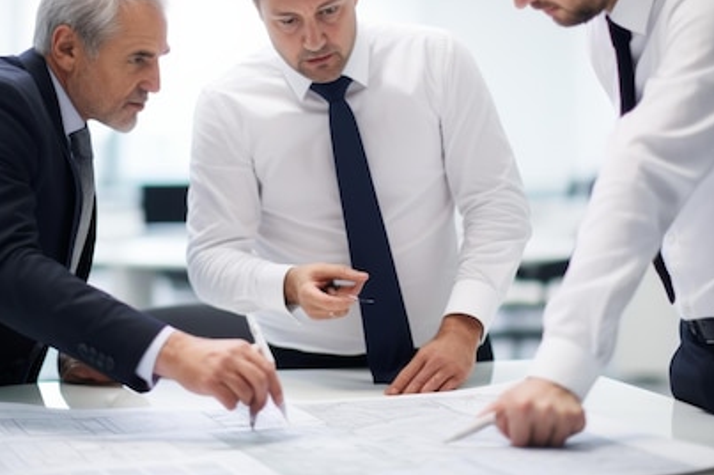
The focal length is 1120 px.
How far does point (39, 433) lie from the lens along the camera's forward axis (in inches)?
54.8

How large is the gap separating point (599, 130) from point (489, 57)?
1501mm

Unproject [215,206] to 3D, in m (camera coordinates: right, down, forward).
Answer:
(-0.27, -0.06, 2.13)

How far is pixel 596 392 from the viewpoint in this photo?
179 cm

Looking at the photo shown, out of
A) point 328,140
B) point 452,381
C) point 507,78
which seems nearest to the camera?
point 452,381

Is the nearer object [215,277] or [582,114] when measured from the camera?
[215,277]

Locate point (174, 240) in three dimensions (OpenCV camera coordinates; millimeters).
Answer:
(-976, 14, 5949)

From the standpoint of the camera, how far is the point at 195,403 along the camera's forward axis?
169 centimetres

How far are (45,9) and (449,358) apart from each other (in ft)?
3.10

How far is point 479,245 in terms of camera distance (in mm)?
2075

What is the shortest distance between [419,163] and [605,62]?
44cm

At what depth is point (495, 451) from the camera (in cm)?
133

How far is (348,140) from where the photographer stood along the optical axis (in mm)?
2099

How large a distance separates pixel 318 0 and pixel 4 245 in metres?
0.82

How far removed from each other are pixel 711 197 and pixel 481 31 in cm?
1122

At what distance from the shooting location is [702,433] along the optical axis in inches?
59.0

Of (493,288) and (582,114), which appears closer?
(493,288)

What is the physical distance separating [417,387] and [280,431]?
0.39 meters

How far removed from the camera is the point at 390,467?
1.25 meters

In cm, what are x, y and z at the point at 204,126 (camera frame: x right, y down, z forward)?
(-30, -22, 218)

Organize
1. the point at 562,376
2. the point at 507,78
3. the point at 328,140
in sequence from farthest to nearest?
the point at 507,78 → the point at 328,140 → the point at 562,376

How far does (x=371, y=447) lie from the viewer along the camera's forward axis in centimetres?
134

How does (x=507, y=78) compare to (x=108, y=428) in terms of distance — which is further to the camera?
(x=507, y=78)
